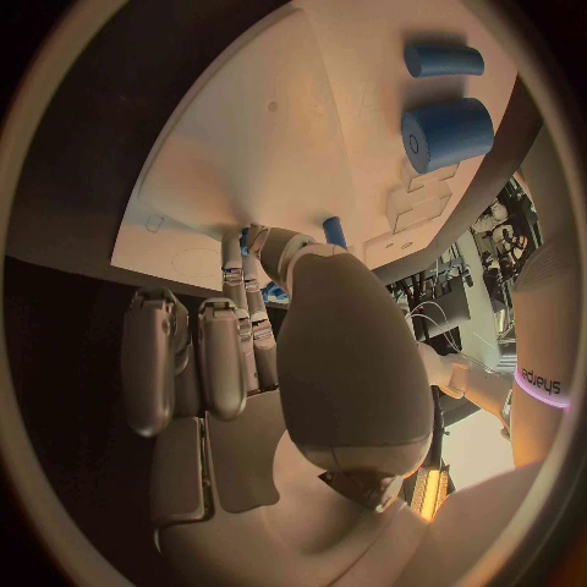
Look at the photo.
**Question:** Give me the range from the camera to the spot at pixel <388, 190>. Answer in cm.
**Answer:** About 12.7 cm.

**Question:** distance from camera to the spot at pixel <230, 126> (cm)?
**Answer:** About 6.1 cm.

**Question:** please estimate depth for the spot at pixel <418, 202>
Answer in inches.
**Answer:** About 4.8 in.

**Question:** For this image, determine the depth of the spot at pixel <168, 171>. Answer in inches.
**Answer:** About 2.7 in.

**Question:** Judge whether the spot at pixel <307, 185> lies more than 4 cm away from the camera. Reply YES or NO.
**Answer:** YES.

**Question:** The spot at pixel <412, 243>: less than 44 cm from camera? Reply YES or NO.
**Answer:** YES.

